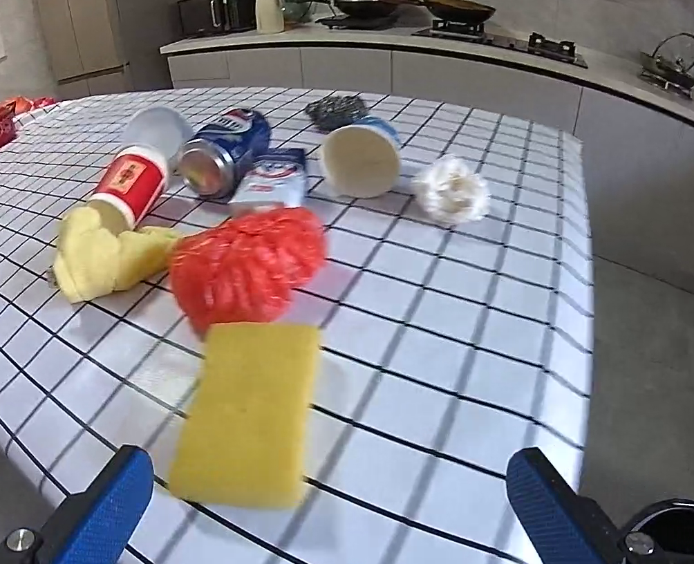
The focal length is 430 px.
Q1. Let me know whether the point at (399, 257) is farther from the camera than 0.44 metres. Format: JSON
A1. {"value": false}

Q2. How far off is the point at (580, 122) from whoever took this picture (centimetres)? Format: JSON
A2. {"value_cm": 138.5}

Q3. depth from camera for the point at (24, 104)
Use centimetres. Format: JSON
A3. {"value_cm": 88.8}

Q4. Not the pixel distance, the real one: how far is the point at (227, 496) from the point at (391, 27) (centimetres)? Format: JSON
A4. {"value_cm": 206.8}

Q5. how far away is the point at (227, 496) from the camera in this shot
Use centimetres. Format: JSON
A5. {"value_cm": 16.2}

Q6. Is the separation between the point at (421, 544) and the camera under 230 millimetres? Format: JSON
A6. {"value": true}

